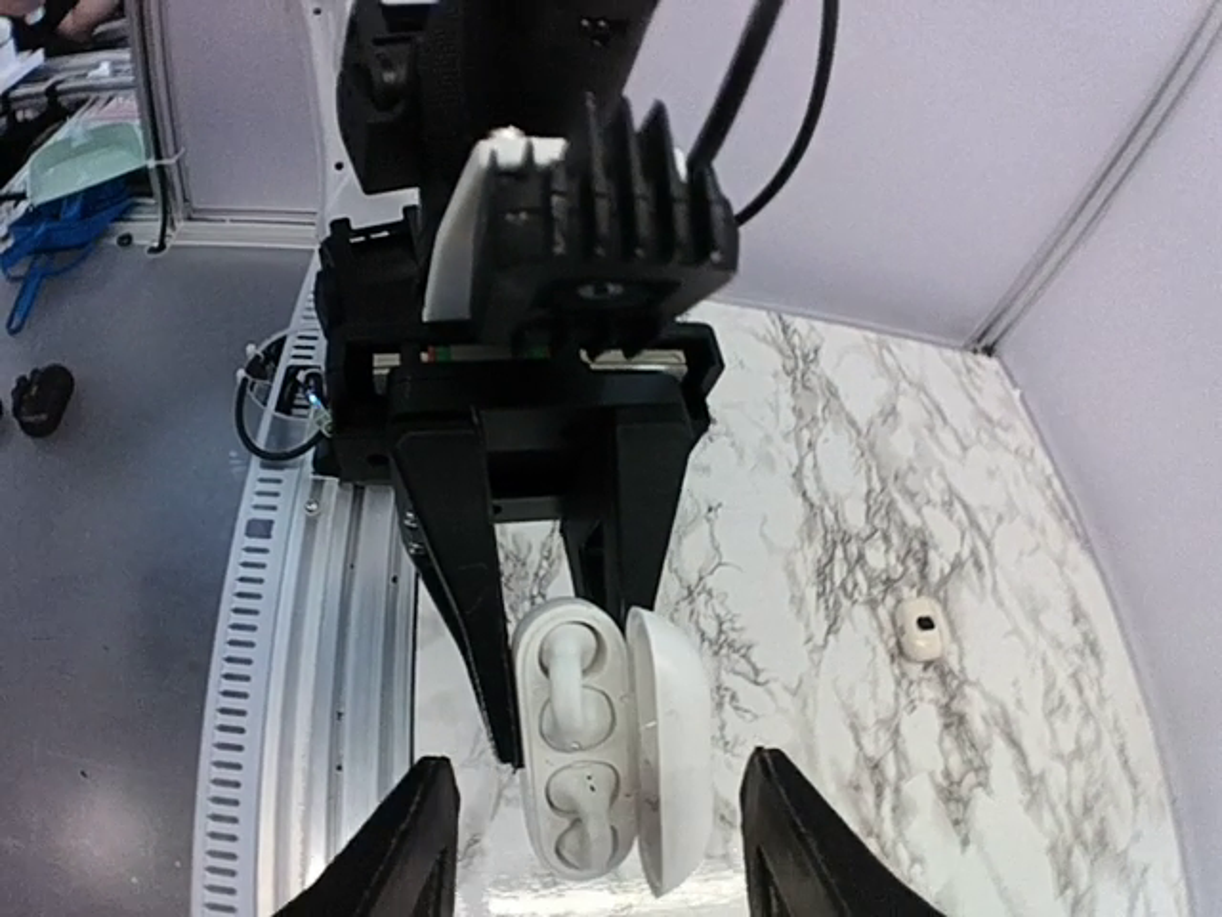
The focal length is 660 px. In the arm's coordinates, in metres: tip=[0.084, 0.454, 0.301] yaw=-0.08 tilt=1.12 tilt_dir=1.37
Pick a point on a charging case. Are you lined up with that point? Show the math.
Charging case: pixel (617, 736)
Spot straight below the gripper: (554, 812)
Error right in the image ≈ 0.012 m
Error up in the image ≈ 0.016 m
Image right, in the arm's axes = (cos(yaw), sin(yaw)) = (cos(-0.08), sin(-0.08)) = (0.997, -0.080)
Image up, in the arm's axes = (-sin(yaw), cos(yaw)) = (0.080, 0.997)
Move = error right · image right + error up · image up = 0.012 · (0.997, -0.080) + 0.016 · (0.080, 0.997) = (0.013, 0.015) m
Target = tip + move = (0.084, 0.454) + (0.013, 0.015) = (0.097, 0.469) m
Distance to move = √(0.013² + 0.015²) = 0.01985 m
Lined up (within 0.02 m)? 0.01985 < 0.02, so yes
